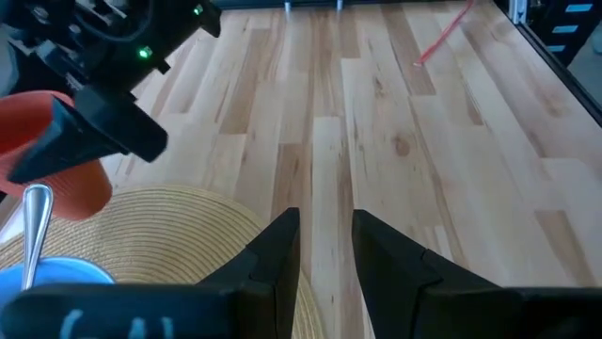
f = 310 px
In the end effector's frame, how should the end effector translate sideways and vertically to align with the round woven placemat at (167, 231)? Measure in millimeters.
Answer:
152 mm to the left / 109 mm down
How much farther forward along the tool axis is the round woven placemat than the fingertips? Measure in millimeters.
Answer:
About 179 mm
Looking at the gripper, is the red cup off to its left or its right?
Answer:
Left
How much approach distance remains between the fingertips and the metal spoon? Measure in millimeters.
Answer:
About 109 mm
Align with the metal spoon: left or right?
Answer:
Left
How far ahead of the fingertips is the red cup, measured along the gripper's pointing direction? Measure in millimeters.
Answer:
About 144 mm
